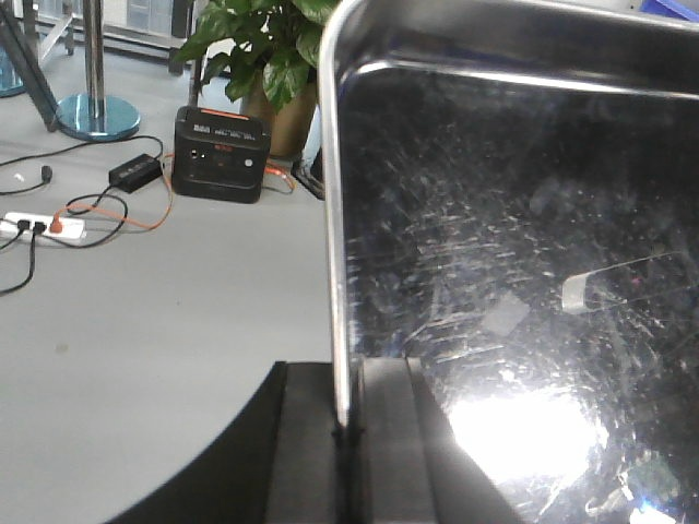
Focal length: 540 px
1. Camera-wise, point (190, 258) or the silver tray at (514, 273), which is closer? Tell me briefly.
The silver tray at (514, 273), I think.
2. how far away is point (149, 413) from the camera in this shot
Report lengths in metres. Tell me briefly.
Looks like 1.30 m.
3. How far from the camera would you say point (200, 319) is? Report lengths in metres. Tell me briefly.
Looks like 1.50 m.
